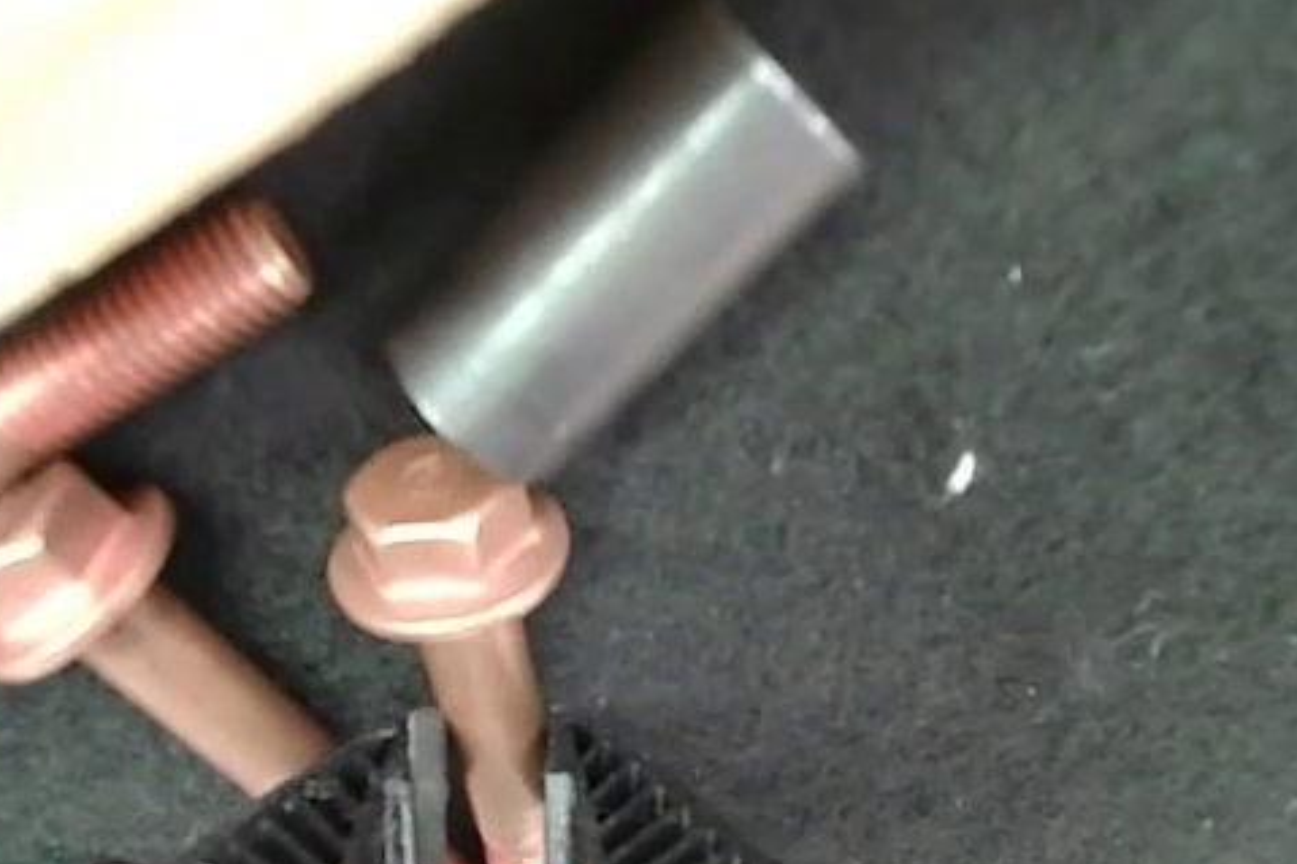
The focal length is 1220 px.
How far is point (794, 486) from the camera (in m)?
0.109
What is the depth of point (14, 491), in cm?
10.3
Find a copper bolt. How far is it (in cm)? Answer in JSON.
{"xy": [458, 559], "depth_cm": 9.9}
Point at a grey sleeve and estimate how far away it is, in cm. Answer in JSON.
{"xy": [621, 247], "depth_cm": 8.8}
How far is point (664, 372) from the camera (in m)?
0.101
